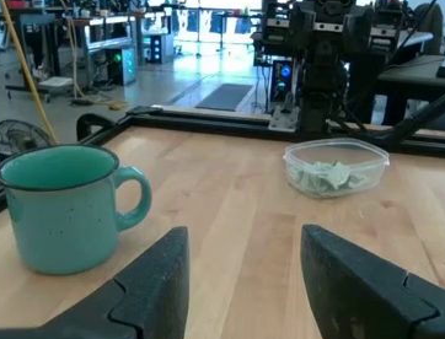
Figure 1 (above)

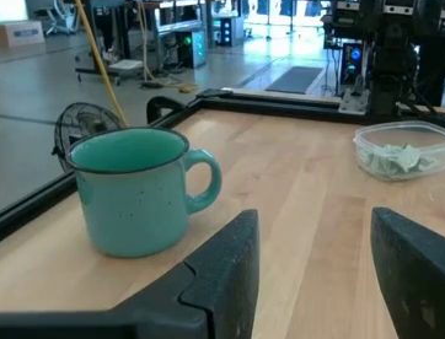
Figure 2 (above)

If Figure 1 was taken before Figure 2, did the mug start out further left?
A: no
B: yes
B
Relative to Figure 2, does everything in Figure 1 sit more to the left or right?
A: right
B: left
B
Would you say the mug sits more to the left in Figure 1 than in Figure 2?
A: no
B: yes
B
